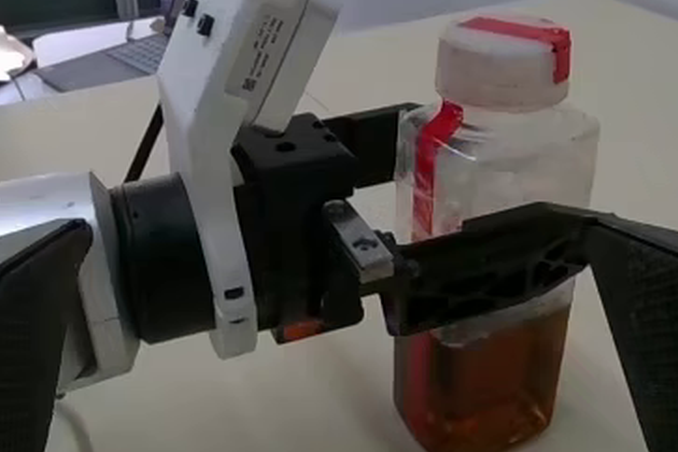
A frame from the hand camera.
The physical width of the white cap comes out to 3.9 cm.
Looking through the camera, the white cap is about 22.1 cm away.
